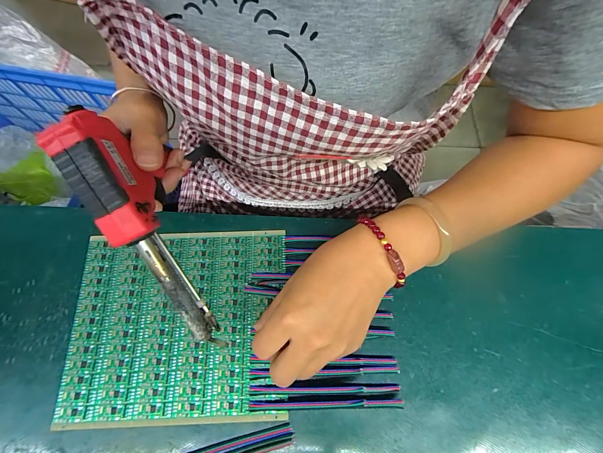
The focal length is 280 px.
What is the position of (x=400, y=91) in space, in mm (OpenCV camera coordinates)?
(69, -94, 197)

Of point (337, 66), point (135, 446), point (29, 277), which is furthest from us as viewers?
point (29, 277)

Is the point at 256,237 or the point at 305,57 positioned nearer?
the point at 305,57

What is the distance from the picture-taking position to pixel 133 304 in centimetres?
26.4

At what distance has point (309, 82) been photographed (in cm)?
18.3

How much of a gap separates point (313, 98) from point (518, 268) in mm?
262

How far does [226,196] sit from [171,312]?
199 millimetres

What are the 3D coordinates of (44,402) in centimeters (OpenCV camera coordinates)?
(-21.5, 14.7, 23.7)

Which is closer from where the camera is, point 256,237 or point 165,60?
point 165,60

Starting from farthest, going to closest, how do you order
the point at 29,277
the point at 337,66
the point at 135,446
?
the point at 29,277 → the point at 135,446 → the point at 337,66

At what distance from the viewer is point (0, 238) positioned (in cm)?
28.4

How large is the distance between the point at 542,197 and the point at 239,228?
0.277 meters

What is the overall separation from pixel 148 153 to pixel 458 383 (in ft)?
1.053

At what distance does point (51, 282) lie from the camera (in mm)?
270

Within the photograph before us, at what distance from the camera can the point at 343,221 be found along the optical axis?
291mm

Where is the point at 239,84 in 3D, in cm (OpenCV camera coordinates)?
(-3.9, -9.0, 18.0)

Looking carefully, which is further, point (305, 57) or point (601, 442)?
point (601, 442)

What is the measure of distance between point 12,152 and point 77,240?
1.128 metres

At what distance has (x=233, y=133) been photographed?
0.220 m

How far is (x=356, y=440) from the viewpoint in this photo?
0.233m

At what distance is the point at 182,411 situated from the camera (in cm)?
23.7

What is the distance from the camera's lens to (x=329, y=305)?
19.5 centimetres

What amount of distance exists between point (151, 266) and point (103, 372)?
13.0 centimetres
